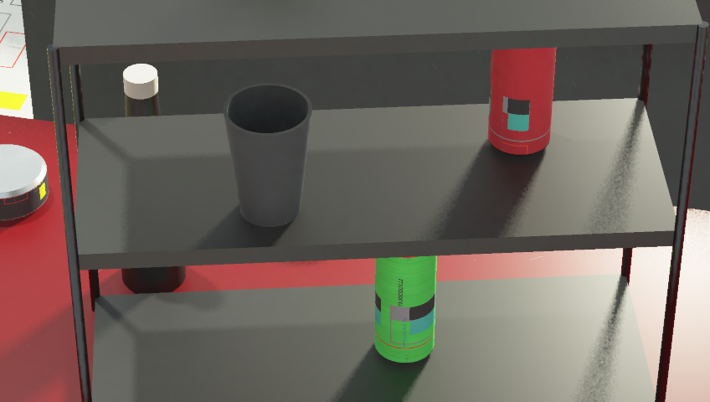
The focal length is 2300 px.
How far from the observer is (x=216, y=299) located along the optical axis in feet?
6.909

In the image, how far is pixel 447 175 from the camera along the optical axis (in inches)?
75.72

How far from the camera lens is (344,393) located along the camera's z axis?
2008 mm

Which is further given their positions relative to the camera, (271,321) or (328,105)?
(328,105)

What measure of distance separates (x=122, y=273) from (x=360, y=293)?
22.4 cm

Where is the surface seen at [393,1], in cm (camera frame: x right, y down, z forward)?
(2.9, -15.3, 176.6)

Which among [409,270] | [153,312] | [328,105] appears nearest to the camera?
[409,270]

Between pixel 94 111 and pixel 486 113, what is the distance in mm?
723

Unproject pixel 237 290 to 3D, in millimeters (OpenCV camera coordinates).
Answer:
(-108, 82, 2116)

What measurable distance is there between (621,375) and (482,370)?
0.122 m

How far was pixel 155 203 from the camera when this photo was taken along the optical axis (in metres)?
1.892

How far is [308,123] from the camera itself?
5.969 feet

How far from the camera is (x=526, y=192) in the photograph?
6.252ft

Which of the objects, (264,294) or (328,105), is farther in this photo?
(328,105)

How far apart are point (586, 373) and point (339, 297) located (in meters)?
0.241

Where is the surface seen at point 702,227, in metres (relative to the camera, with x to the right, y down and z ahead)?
(0.335, 0.025, 2.215)

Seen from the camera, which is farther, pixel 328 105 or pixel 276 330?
pixel 328 105

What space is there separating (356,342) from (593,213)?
287 mm

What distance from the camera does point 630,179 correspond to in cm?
191.9

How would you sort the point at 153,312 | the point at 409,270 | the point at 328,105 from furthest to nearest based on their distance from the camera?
the point at 328,105
the point at 153,312
the point at 409,270

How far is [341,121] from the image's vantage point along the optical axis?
198.2 centimetres

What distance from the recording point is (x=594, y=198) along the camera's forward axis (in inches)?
74.79

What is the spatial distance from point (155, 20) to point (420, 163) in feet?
0.987
